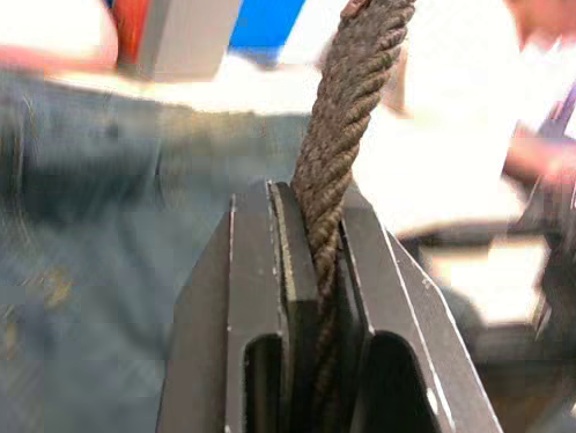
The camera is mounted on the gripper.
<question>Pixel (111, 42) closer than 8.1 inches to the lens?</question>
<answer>No</answer>
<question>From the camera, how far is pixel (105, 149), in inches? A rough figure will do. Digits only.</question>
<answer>9</answer>
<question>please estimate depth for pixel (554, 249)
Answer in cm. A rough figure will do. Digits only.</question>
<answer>15</answer>
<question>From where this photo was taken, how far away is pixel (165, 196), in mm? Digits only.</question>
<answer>240</answer>
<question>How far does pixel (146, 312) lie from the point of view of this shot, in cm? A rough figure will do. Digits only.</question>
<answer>18</answer>
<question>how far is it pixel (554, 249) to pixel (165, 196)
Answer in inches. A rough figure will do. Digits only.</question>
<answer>7</answer>
